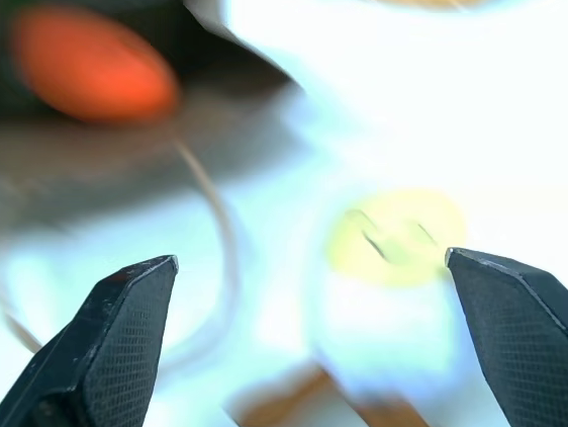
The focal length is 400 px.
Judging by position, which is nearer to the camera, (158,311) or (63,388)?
(63,388)

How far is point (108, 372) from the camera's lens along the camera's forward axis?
0.062 metres

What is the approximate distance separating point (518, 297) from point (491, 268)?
0.010 meters

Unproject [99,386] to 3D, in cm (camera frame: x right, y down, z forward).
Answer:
(-2.8, 2.7, 5.9)

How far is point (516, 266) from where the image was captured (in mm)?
79

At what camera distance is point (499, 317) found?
0.079m

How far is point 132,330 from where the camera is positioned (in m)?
0.072

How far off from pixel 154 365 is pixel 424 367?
0.072m

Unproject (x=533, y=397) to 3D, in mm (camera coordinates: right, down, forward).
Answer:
(43, 32, 68)

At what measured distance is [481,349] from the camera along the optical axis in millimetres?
86

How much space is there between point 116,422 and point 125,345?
12 mm

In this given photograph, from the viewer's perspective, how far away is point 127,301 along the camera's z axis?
71mm

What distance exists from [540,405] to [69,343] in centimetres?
7.8

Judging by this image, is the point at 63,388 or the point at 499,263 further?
the point at 499,263

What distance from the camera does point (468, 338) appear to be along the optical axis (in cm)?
11.2

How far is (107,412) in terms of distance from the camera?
0.200 feet

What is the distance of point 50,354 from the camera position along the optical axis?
6.0 centimetres

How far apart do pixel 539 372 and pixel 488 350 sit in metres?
0.016

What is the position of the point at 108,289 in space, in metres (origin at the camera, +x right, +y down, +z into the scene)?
(-0.033, 0.014, 0.073)
